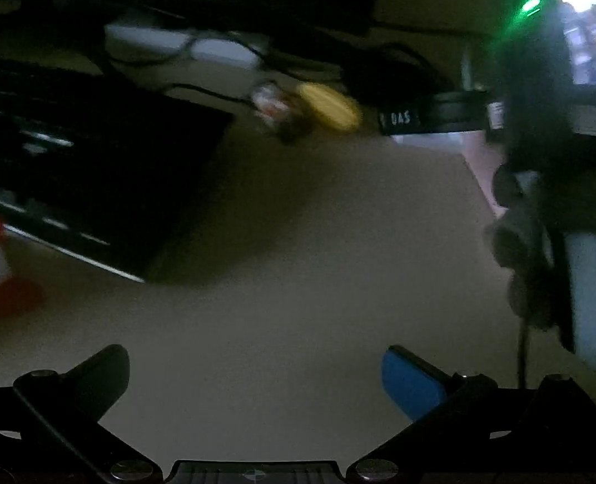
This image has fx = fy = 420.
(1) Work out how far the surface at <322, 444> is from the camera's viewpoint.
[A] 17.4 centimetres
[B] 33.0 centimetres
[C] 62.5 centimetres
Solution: [A] 17.4 centimetres
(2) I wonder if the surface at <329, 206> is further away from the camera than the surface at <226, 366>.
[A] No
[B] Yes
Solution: [B] Yes
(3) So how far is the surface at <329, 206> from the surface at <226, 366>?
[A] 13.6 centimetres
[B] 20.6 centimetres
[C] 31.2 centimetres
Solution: [A] 13.6 centimetres
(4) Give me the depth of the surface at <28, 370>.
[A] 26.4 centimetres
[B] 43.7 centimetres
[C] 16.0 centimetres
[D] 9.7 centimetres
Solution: [C] 16.0 centimetres
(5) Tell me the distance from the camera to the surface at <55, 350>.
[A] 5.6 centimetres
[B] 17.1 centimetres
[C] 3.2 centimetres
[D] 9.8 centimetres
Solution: [B] 17.1 centimetres
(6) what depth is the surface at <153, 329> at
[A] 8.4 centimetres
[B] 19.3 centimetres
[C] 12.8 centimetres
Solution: [B] 19.3 centimetres
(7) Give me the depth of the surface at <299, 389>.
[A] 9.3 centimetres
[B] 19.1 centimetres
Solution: [B] 19.1 centimetres
